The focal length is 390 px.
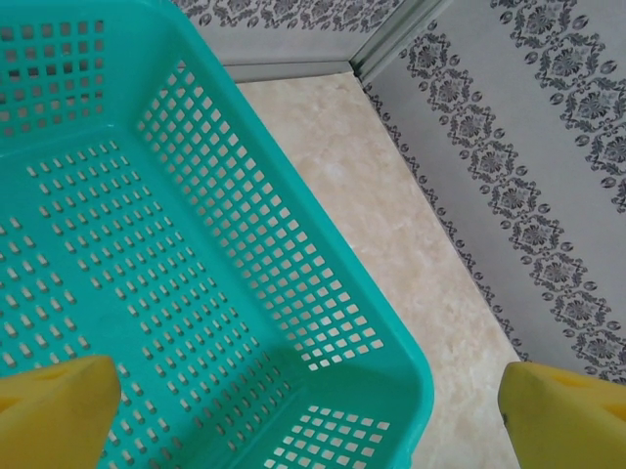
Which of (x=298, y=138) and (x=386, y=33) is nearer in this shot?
(x=298, y=138)

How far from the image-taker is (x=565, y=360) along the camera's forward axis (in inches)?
21.97

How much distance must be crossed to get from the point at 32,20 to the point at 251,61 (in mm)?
276

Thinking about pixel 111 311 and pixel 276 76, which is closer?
pixel 111 311

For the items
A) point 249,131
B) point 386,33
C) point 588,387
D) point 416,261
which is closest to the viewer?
point 588,387

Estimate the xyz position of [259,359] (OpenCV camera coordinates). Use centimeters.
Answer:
(-3.8, 9.8, 31.2)

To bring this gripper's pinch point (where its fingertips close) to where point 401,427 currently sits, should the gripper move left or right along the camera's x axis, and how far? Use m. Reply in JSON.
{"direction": "right", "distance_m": 0.060}

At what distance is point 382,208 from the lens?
48.1 cm

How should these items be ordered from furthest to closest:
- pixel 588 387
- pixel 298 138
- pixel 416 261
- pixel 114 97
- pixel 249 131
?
pixel 416 261, pixel 298 138, pixel 114 97, pixel 249 131, pixel 588 387

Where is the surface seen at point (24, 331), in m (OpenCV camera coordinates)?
(-0.172, 0.058, 0.233)

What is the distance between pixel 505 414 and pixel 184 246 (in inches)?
10.44

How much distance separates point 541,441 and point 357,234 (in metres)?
0.362

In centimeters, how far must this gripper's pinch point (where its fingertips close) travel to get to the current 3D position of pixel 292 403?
24.2

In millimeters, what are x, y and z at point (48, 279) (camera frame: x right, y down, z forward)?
(-169, 28, 249)

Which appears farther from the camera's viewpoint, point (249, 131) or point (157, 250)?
point (157, 250)

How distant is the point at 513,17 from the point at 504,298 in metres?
0.390

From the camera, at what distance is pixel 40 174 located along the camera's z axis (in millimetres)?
269

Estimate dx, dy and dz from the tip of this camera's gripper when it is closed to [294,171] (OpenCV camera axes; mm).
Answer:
(-9, -80, 173)

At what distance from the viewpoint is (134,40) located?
0.867 ft

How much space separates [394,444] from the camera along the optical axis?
23.6cm

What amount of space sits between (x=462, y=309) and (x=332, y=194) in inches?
9.06

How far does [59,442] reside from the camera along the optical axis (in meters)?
0.074

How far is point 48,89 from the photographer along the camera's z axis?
0.824ft

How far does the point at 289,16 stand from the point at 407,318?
14.32 inches

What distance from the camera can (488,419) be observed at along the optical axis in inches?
17.63

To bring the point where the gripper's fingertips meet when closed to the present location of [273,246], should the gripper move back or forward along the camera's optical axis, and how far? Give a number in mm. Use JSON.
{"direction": "forward", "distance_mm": 195}

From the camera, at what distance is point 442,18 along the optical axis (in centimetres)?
52.2
